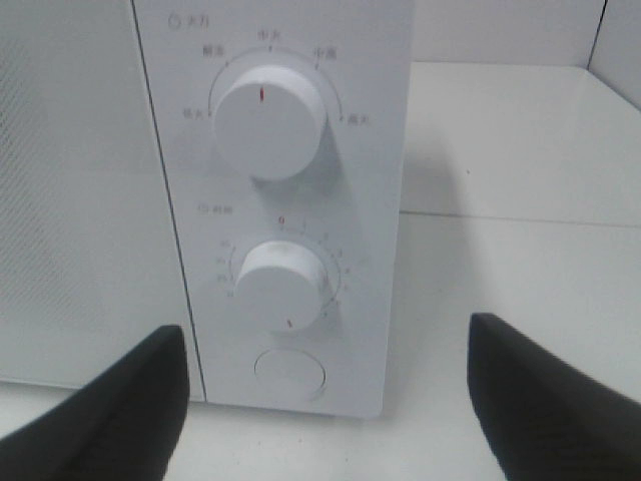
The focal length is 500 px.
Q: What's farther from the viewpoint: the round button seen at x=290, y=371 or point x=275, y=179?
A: Of the round button seen at x=290, y=371 and point x=275, y=179, the one sitting further away is the round button seen at x=290, y=371.
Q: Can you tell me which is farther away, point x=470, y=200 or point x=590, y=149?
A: From the camera's viewpoint, the farther of point x=470, y=200 and point x=590, y=149 is point x=590, y=149.
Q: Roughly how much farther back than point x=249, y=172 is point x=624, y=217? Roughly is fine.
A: The distance from the camera to point x=624, y=217 minus the distance to point x=249, y=172 comes out to 29 cm.
